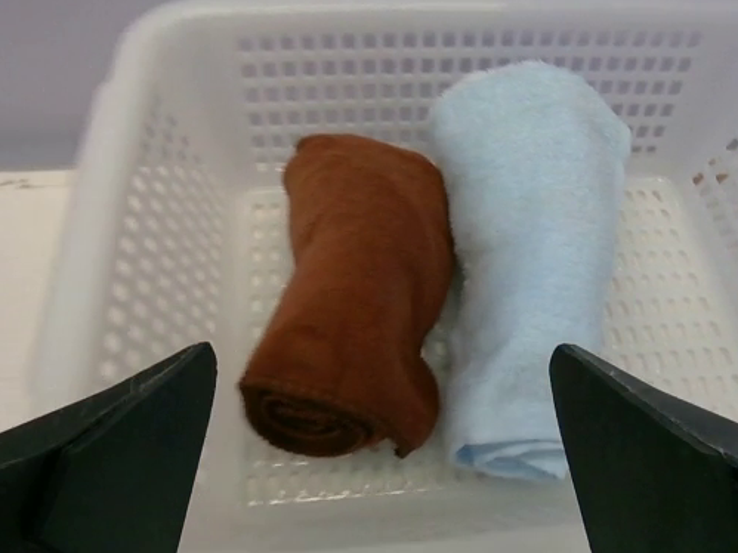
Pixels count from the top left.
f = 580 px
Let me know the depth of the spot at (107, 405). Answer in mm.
Roughly 101 mm from the viewpoint.

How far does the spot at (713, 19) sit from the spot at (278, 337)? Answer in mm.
~273 mm

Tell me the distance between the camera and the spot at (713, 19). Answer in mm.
294 mm, roughly.

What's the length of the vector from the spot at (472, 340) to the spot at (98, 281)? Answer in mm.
Estimated: 147 mm.

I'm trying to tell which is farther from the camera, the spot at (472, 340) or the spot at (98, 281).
The spot at (472, 340) is the more distant one.

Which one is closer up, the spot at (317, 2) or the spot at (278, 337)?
The spot at (278, 337), I think.

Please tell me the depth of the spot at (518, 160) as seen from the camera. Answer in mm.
Around 263 mm.

